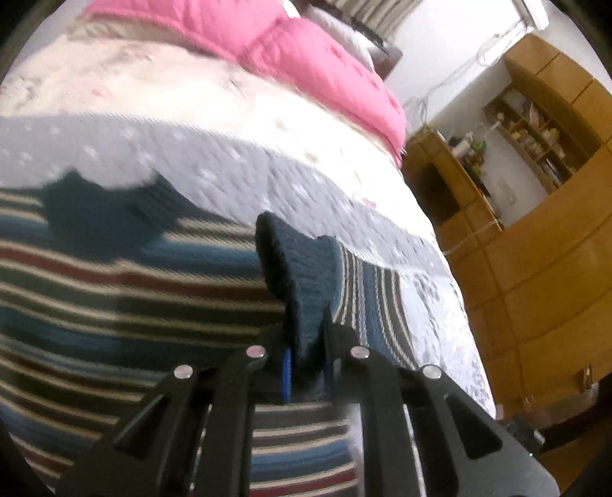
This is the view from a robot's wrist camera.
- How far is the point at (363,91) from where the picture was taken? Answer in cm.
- around 63.4 centimeters
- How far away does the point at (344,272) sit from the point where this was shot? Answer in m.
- around 0.300 meters
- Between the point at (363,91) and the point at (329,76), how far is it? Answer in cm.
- around 14.2 centimeters
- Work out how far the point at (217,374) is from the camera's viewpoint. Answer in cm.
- around 7.0 centimeters
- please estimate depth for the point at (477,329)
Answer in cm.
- around 124.3 centimeters
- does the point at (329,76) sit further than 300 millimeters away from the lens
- yes
